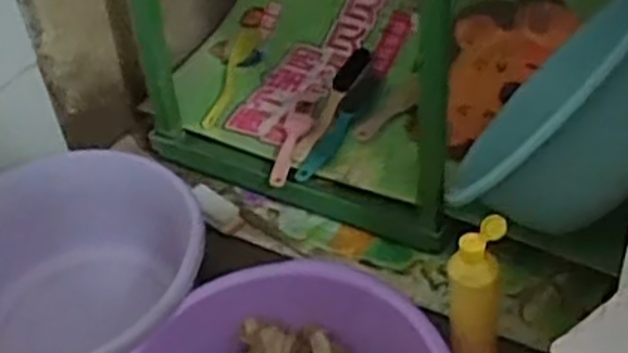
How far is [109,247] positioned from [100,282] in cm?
5.2

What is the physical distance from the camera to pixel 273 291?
3.288ft

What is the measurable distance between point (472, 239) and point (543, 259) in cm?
25.1

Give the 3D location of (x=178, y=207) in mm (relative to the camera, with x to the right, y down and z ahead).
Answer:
(-183, 42, 1184)

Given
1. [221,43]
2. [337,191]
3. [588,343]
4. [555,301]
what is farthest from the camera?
[221,43]

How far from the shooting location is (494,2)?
1.379 m

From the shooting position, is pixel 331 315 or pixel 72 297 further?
pixel 72 297

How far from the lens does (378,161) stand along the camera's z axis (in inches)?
48.82

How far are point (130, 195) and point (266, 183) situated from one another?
0.206 m

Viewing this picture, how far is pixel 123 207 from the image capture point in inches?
46.54

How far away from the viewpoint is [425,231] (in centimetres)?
115.0

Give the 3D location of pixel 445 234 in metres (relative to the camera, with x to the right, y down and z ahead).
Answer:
(0.172, 0.076, 1.136)

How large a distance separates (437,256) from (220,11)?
62.6 centimetres

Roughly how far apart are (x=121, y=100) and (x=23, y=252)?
33.0 cm

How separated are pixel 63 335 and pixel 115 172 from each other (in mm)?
242

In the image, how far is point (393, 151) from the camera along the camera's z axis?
1261 millimetres

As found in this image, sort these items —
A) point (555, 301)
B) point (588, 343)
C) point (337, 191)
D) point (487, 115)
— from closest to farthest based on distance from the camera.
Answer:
point (588, 343), point (555, 301), point (337, 191), point (487, 115)

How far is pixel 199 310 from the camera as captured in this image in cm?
100.6

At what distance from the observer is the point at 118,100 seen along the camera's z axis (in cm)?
140.3

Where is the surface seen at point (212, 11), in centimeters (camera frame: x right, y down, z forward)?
(-17.7, -29.0, 150.7)

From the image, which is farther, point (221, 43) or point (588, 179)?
point (221, 43)

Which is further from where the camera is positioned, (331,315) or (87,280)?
(87,280)

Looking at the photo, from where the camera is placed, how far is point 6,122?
1.206m
